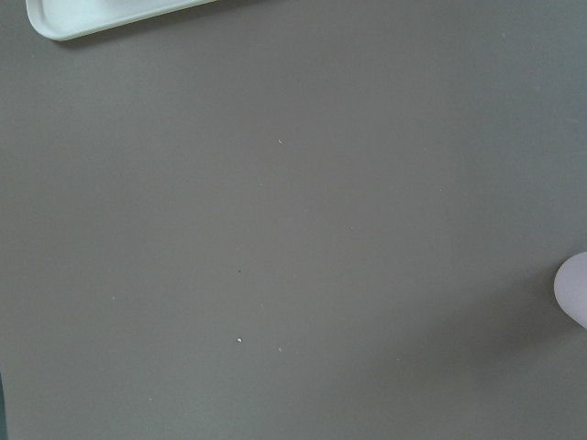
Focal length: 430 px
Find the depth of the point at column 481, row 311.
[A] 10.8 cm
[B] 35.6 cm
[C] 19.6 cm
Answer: [B] 35.6 cm
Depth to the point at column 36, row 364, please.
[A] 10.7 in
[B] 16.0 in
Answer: [B] 16.0 in
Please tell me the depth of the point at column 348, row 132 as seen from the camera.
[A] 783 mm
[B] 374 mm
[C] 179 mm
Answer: [B] 374 mm
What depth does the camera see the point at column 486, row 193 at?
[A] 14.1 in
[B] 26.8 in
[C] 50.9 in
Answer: [A] 14.1 in
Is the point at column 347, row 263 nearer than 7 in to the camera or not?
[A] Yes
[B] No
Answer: [B] No
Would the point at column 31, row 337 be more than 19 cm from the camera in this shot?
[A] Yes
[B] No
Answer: [A] Yes
